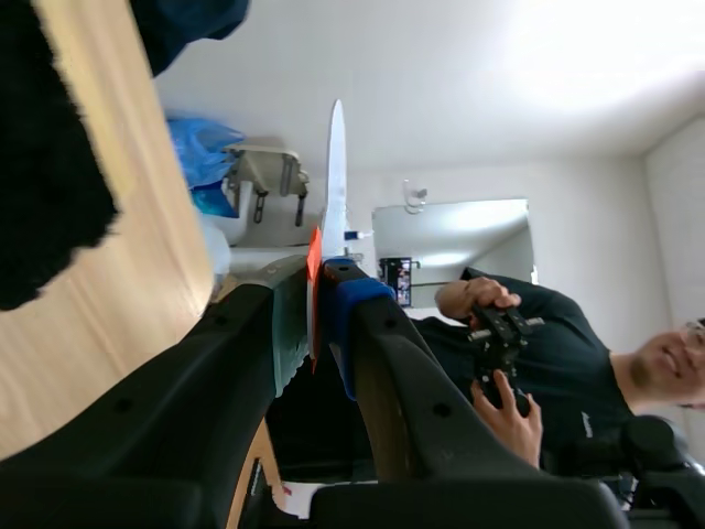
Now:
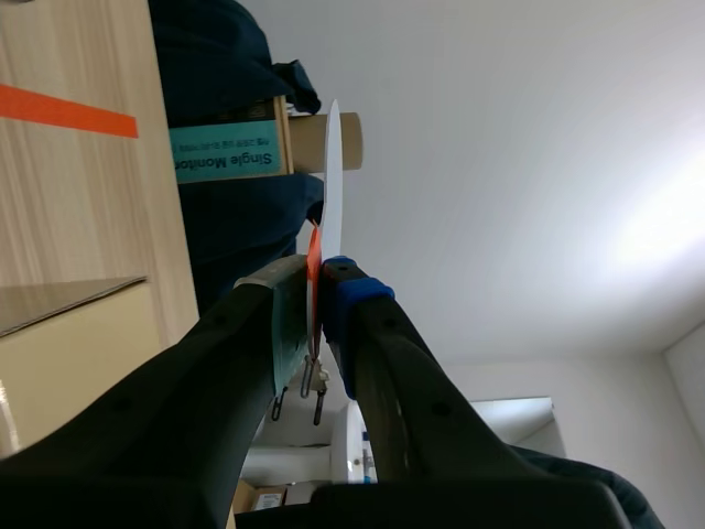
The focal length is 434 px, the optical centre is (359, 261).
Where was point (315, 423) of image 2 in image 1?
[297, 225]
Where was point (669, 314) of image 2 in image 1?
[660, 112]
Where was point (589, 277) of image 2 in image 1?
[587, 63]
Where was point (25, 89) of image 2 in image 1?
out of view
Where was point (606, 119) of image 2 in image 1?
out of view
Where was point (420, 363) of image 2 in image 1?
on the gripper
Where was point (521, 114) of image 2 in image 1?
out of view
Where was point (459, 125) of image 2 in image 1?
out of view
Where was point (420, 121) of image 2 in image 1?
out of view
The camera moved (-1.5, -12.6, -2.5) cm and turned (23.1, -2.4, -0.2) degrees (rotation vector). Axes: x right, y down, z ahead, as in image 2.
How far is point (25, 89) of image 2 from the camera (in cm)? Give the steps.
In image 1: out of view, so can't triangulate
Estimated depth ≈ 27.5 cm
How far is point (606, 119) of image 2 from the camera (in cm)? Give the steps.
In image 1: out of view, so can't triangulate
Estimated depth ≈ 111.1 cm
